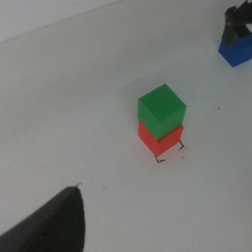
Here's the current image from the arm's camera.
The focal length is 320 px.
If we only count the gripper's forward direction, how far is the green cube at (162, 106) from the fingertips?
approx. 12.4 inches
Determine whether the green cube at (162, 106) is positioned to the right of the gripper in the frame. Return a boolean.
false
